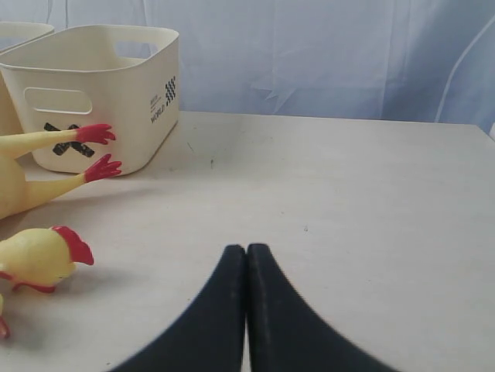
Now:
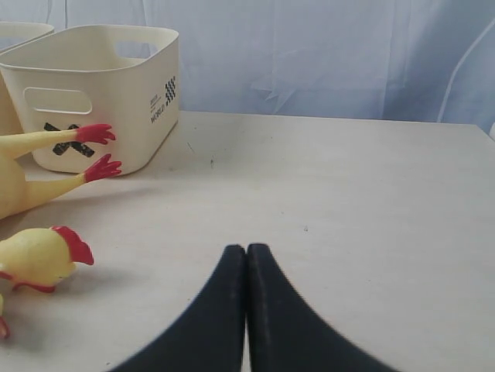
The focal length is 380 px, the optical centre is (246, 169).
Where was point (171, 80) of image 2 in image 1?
[171, 81]
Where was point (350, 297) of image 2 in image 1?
[349, 297]
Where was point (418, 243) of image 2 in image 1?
[418, 243]
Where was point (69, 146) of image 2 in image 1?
[69, 146]
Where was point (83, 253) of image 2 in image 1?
[83, 253]
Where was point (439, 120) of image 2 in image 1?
[437, 119]
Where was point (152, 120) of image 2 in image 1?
[152, 120]
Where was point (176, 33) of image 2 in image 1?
[176, 33]
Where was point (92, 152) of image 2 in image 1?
[92, 152]
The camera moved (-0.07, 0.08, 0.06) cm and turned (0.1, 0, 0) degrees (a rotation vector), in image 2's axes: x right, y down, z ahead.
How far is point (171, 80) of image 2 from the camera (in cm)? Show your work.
In image 1: (171, 81)
Lens distortion: small
Corrected for the turn = (171, 81) rotated by (-0.1, 0, 0) degrees = (171, 82)
Shift in y = 82 − 80 = 2 px, too small to triangulate
Depth by eye ≈ 56.4 cm
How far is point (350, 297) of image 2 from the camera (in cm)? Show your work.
In image 1: (349, 297)
Lens distortion: small
Corrected for the turn = (349, 297) rotated by (-0.1, 0, 0) degrees = (349, 298)
Shift in x = 349 − 350 = -1 px, too small to triangulate
Depth by eye ≈ 33.4 cm
